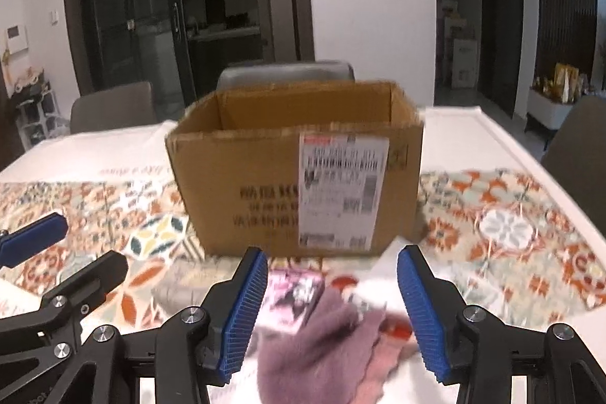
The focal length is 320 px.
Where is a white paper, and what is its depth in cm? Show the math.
Pixel: (339, 169)
Edges: (298, 190), (380, 193)
Size in the image = √((380 - 298)² + (193 - 190)²) = 82 px
Actual size ≈ 7.3 cm
Distance = focal length · actual size / size in the image = 320 · 7.3 / 82 = 28.5 cm
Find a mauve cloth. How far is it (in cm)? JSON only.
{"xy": [310, 373], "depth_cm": 20.5}
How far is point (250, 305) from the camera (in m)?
0.09
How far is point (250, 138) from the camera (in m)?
0.25
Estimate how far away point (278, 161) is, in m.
0.27
